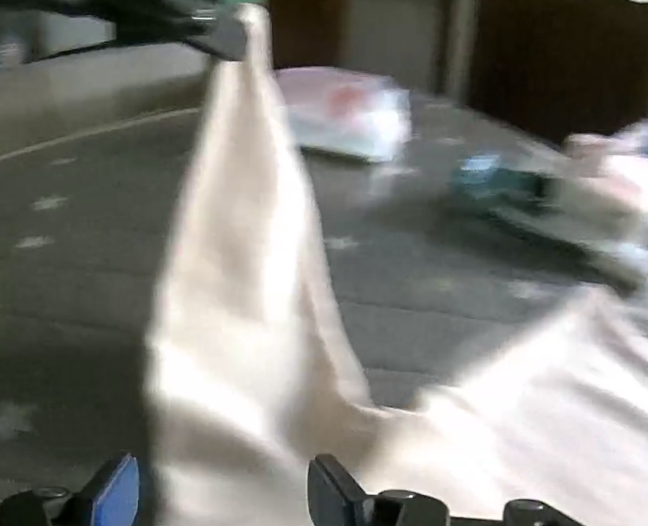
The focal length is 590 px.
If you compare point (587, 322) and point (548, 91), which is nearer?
point (587, 322)

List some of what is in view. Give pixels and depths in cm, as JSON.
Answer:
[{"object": "cream garment", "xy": [499, 450], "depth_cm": 26.4}, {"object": "worktop", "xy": [32, 282], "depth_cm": 33.6}]

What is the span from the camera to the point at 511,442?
27.0cm

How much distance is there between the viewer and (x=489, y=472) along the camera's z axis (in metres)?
0.252

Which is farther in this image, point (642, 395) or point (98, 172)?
point (98, 172)

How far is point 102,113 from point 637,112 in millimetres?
2461

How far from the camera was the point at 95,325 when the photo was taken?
30.8 cm

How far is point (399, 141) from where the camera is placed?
592 mm

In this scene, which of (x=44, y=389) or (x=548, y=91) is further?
(x=548, y=91)

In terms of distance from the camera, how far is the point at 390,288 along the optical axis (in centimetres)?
37.0

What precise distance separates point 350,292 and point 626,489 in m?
0.197

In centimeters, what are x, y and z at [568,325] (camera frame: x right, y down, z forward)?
(15.6, 3.5, 34.9)

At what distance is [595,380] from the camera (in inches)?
12.38

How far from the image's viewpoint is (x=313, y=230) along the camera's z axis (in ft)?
1.390

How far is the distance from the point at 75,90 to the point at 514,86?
2.325 metres

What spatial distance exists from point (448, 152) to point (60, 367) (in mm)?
442

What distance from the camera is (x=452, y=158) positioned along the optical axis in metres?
0.576

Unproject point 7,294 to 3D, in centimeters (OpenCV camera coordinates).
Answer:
(-19.1, 1.6, 32.2)
